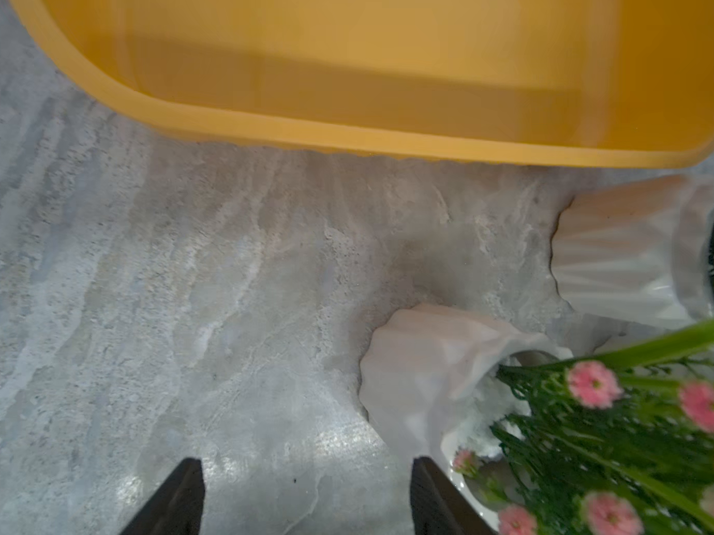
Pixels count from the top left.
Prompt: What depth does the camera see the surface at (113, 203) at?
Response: Roughly 15.8 cm.

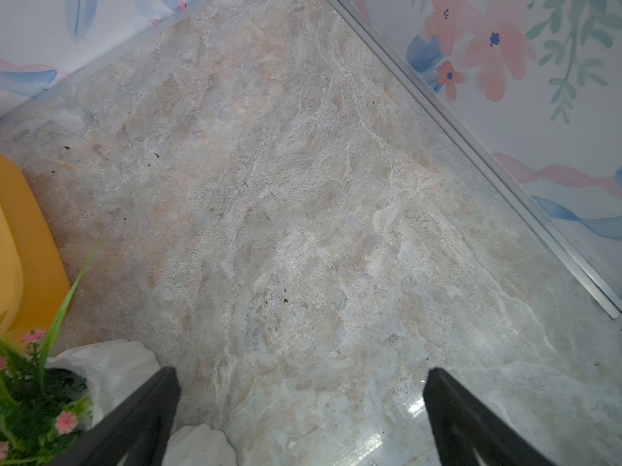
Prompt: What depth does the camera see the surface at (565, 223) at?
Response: Roughly 32.9 cm.

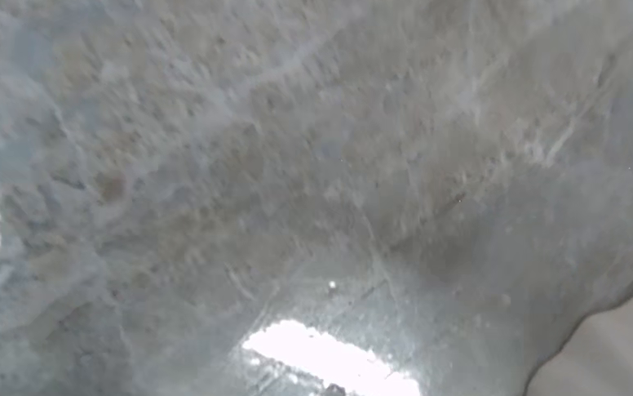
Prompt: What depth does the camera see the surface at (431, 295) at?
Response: Roughly 12.3 cm.

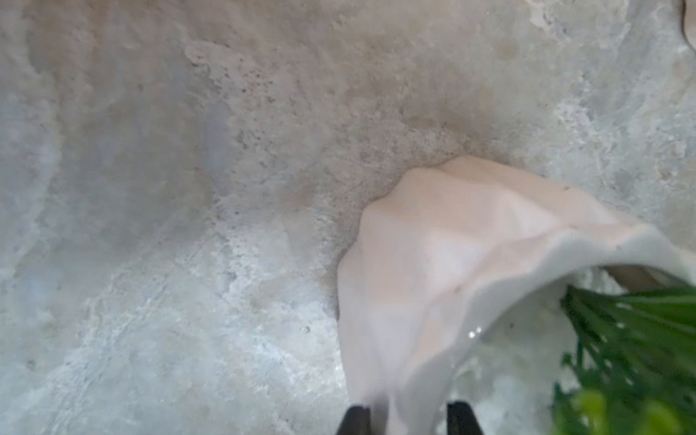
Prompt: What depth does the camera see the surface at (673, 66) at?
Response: Roughly 15.2 cm.

